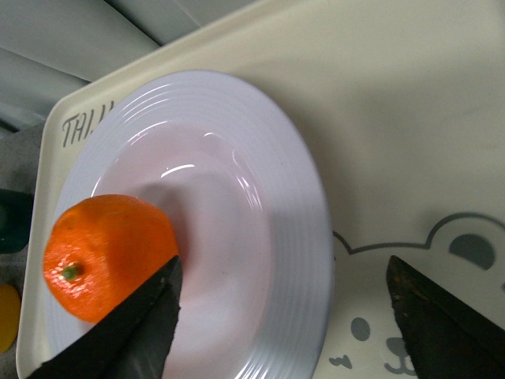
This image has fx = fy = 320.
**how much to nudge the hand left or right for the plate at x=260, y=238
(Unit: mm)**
left 3 millimeters

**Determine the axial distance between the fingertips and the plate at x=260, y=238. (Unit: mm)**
77 millimeters

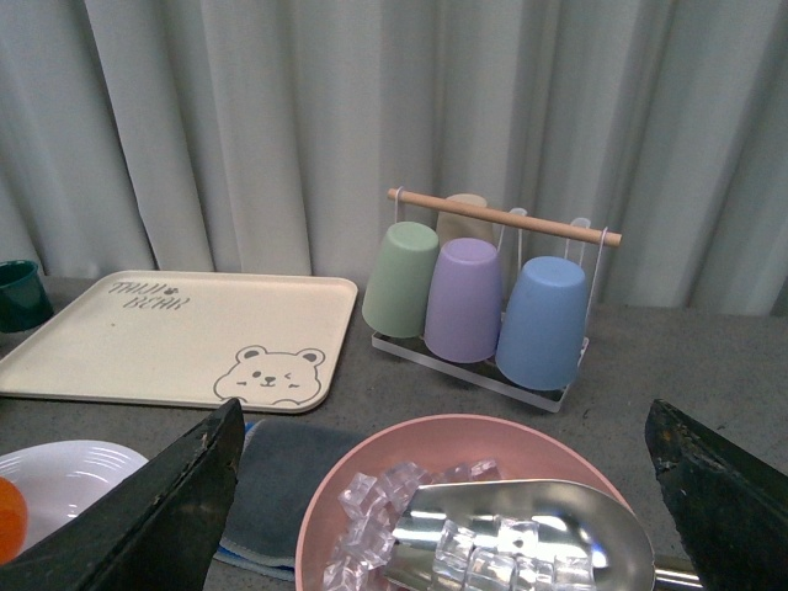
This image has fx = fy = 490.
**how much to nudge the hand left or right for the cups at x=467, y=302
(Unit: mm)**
right 58 millimeters

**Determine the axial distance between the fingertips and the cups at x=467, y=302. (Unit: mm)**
319 millimeters

